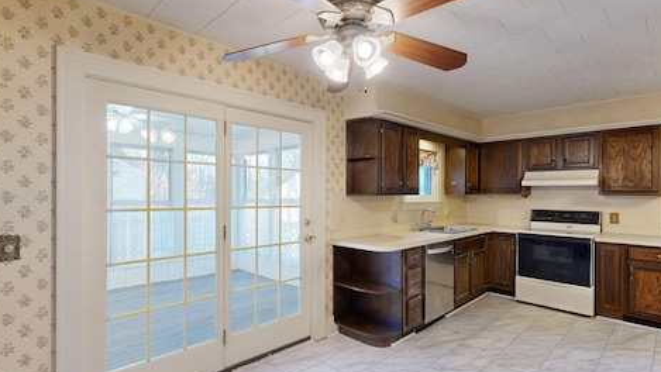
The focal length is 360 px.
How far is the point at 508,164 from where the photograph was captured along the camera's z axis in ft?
16.2

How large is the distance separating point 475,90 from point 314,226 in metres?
2.13

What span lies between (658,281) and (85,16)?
517 centimetres

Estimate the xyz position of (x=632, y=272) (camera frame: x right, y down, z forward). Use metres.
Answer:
(3.02, 0.88, 3.75)

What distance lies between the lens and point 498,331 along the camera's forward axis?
3.53m

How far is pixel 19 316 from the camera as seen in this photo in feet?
5.88

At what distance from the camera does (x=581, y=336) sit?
3455 millimetres

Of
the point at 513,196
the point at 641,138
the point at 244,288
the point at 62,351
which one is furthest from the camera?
the point at 513,196

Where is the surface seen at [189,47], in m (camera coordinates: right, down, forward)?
(-0.96, -0.94, 2.46)

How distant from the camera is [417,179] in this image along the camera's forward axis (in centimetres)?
400

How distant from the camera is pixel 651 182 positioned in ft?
13.0

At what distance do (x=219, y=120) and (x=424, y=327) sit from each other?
107 inches

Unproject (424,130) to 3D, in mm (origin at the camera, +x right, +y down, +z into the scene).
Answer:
(1064, -631, 4201)

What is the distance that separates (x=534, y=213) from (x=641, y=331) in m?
1.62

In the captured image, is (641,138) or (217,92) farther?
(641,138)

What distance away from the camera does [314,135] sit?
335 centimetres

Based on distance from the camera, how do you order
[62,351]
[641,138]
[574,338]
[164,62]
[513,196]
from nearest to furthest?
[62,351]
[164,62]
[574,338]
[641,138]
[513,196]

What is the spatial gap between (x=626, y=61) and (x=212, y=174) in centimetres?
333

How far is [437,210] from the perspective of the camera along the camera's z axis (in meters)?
4.92

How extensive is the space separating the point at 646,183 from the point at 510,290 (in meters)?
1.82

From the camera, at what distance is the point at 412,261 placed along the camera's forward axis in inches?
132

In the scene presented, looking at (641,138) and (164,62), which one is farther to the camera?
(641,138)

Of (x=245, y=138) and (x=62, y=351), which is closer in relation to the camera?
(x=62, y=351)
